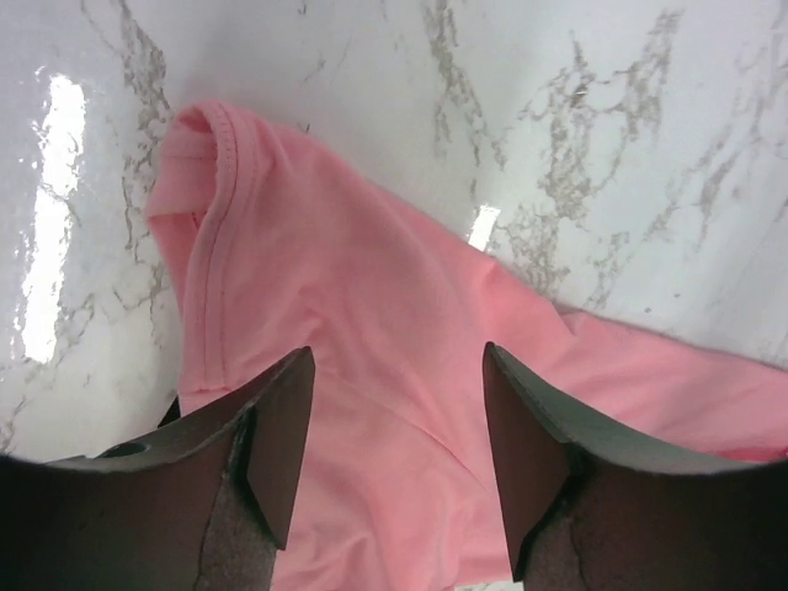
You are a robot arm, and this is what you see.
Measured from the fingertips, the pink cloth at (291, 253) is five centimetres away.
